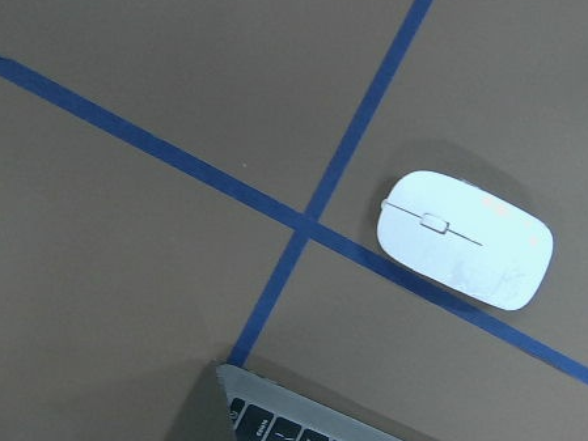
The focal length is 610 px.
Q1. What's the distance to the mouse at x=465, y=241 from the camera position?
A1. 35 cm.

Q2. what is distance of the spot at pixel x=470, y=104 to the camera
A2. 36 cm.

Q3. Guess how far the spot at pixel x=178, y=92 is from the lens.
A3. 31 cm.

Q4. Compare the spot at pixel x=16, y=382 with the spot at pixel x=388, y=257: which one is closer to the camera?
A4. The spot at pixel x=16, y=382.

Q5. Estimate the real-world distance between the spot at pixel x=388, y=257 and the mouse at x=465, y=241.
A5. 4 cm.

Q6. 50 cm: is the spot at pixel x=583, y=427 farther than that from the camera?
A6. Nope.

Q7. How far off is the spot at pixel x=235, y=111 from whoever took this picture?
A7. 32 cm.

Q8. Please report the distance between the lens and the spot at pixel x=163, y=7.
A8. 31 cm.

